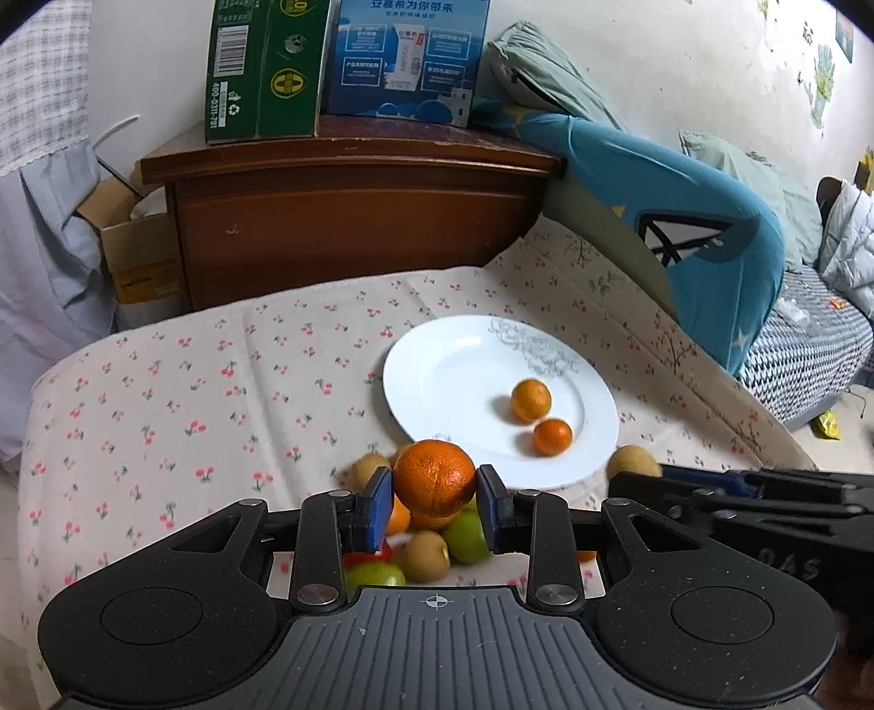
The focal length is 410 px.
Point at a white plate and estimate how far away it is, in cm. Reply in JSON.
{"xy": [450, 376], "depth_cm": 35.3}
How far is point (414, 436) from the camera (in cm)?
28.1
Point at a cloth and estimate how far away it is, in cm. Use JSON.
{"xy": [168, 422], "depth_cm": 26.5}
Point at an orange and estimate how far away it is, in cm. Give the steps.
Position in the image: (435, 477)
Edge pixels: (393, 478), (474, 478)
Apparent span = 474 - 393 = 81 px
Actual span ≈ 2.9 cm
Distance from the camera = focal length × actual span / apparent span = 410 × 2.9 / 81 = 14.7 cm
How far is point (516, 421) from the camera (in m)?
0.33
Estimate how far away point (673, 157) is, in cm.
32.0
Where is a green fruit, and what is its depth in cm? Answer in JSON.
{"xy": [465, 538], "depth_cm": 22.3}
